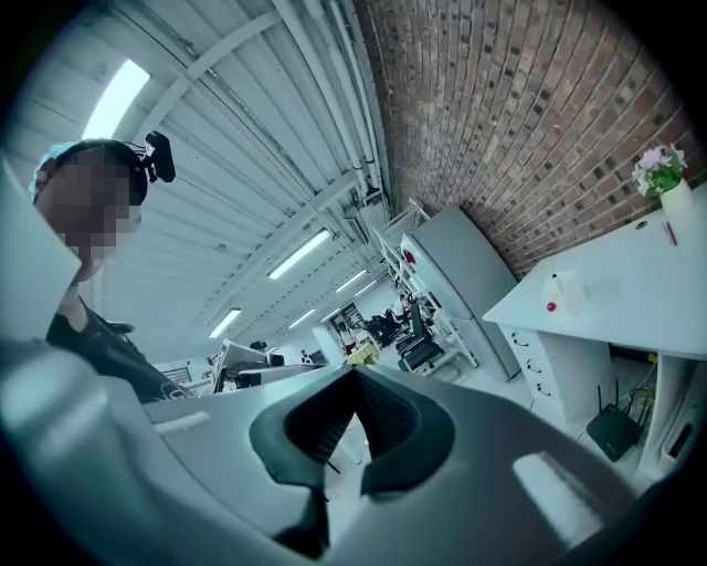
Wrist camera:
1. From the camera, how far is point [363, 128] (centimetres)?
119 cm
2. What depth does the camera see point [293, 257] at (centimetres)?
237 cm
3. From where this photo was taken, how far away is point [461, 292] (centimetres)?
111 cm
4. What depth would a depth sensor at the camera report for point [326, 196] (centimetres)?
209 cm
